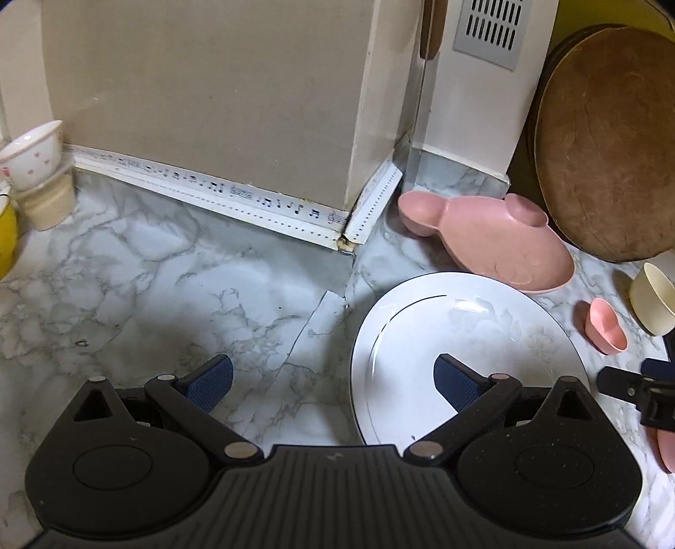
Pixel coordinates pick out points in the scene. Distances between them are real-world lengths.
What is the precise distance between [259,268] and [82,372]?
0.18 meters

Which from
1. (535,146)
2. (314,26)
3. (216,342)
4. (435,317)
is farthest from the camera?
(535,146)

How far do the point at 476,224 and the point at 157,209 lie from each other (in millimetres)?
364

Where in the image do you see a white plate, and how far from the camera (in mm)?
(463, 337), 249 mm

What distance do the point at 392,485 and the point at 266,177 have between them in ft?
0.73

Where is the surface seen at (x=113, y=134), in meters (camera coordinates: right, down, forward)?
(-0.244, -0.162, 0.259)

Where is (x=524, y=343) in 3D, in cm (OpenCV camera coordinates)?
(16.8, 5.5, 24.0)

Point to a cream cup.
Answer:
(47,202)

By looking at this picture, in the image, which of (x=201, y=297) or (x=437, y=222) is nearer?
(x=201, y=297)

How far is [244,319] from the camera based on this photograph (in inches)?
9.48

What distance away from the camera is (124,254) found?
27.3cm

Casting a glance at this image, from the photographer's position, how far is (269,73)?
0.17m

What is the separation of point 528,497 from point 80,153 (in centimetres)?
50.8

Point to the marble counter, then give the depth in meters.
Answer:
[147,274], 0.259 meters

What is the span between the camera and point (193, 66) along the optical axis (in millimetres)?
179

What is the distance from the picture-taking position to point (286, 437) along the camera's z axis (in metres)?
0.18

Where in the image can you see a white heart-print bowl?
(33, 152)

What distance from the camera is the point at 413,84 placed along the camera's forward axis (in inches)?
10.34

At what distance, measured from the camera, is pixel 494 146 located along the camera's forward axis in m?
0.35

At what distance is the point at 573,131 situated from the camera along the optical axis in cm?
27.1

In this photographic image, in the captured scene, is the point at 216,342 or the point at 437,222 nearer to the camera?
the point at 216,342
